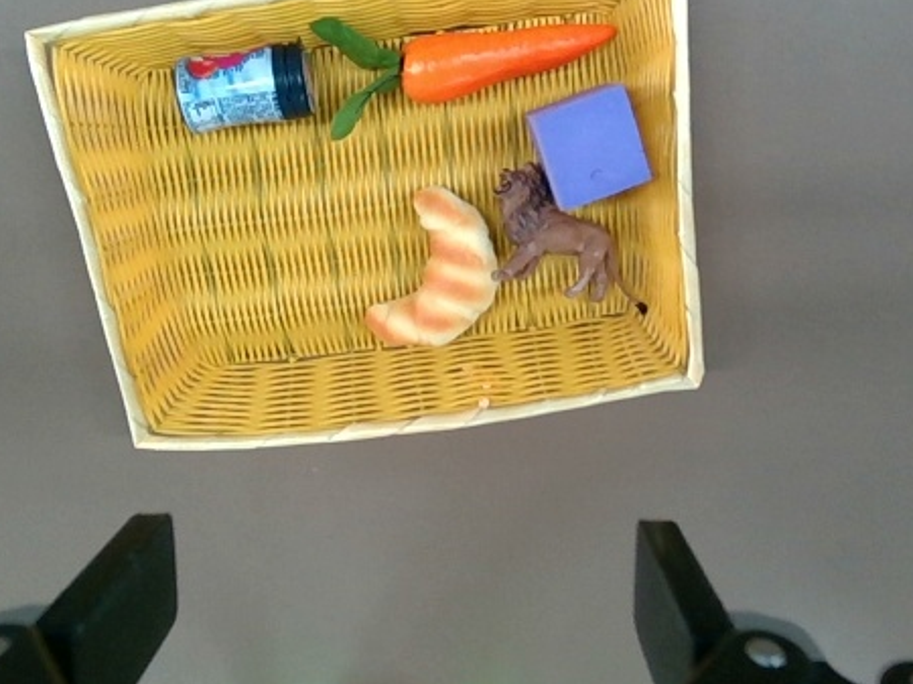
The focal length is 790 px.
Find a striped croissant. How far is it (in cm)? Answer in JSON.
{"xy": [457, 289], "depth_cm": 52.7}
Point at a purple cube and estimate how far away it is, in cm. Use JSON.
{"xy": [585, 134], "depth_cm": 48.1}
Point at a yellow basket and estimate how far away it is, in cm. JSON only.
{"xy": [242, 246], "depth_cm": 55.2}
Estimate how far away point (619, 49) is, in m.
0.52
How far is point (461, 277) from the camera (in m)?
0.52
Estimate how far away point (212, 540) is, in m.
0.62
